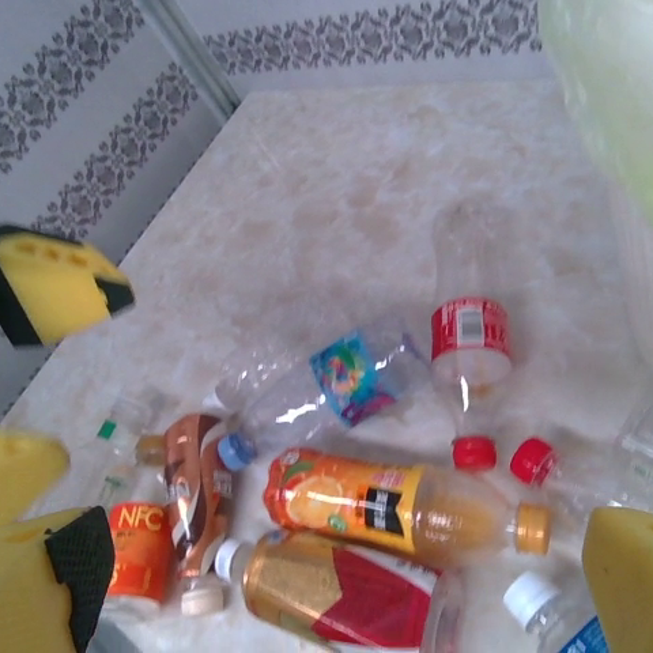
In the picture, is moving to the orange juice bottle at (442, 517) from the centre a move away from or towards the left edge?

away from

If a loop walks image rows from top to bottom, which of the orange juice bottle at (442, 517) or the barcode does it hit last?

the orange juice bottle

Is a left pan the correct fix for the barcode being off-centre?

no

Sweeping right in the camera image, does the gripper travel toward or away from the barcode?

toward

